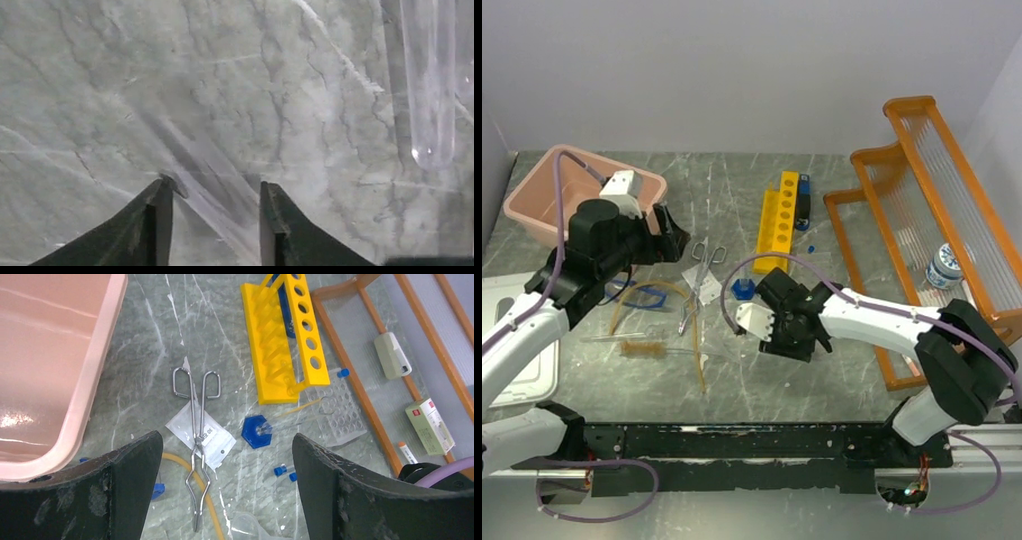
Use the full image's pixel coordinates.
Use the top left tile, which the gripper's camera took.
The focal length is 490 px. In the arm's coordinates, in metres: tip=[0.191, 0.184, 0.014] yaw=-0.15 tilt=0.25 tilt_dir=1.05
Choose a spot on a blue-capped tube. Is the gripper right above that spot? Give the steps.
Blue-capped tube: pixel (430, 34)
Where the gripper would land: (214, 172)
Error right in the image ≈ 0.060 m
Error up in the image ≈ 0.046 m
Image right, in the arm's axes = (cos(yaw), sin(yaw)) = (cos(-0.15), sin(-0.15)) = (0.989, -0.149)
Image up, in the arm's axes = (-sin(yaw), cos(yaw)) = (0.149, 0.989)
Move = error right * image right + error up * image up = 0.060 * (0.989, -0.149) + 0.046 * (0.149, 0.989) = (0.066, 0.037) m
Goal = tip + move = (0.191, 0.184) + (0.066, 0.037) = (0.257, 0.221) m
Distance to move = sqrt(0.066^2 + 0.037^2) = 0.076 m
Lined up (within 0.02 m)? 0.076 >= 0.02, so no
